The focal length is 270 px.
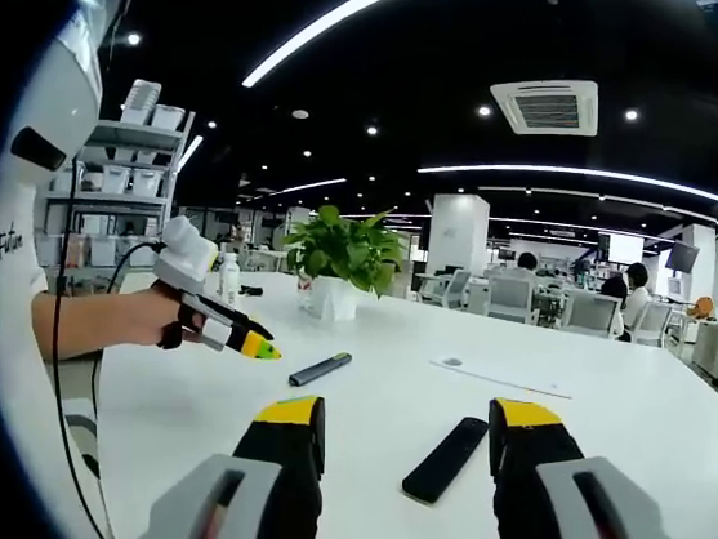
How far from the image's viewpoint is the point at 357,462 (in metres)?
0.220

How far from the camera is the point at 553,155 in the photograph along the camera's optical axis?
2872 mm

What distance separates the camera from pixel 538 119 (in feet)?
6.192

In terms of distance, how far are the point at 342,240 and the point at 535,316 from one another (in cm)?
243.9

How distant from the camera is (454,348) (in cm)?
59.6

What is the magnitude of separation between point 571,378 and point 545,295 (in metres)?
2.623

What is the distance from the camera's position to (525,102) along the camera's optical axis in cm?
172.2

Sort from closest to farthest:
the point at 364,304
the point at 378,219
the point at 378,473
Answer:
the point at 378,473 < the point at 378,219 < the point at 364,304

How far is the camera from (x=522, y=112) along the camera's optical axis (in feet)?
6.233

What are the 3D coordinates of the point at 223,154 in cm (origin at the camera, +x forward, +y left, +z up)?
(430.4, 260.2, 213.6)

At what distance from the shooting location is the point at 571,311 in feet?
5.219

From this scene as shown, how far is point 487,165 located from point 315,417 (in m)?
4.550

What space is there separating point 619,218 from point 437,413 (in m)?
6.563

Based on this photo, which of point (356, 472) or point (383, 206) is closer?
point (356, 472)

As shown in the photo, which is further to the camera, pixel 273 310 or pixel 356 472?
pixel 273 310

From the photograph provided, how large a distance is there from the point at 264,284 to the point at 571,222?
18.555 feet

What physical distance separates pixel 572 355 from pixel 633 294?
1849 mm

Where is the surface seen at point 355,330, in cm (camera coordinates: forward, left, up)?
(70.0, 1.2, -16.0)

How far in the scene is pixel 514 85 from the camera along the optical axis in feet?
5.145

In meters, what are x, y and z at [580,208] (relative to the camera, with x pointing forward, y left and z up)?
(4.148, -4.530, 1.360)

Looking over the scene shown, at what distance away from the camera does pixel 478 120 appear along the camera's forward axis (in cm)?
267.4

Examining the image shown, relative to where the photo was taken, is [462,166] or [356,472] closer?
[356,472]

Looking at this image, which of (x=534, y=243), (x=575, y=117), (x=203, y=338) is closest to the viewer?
(x=203, y=338)
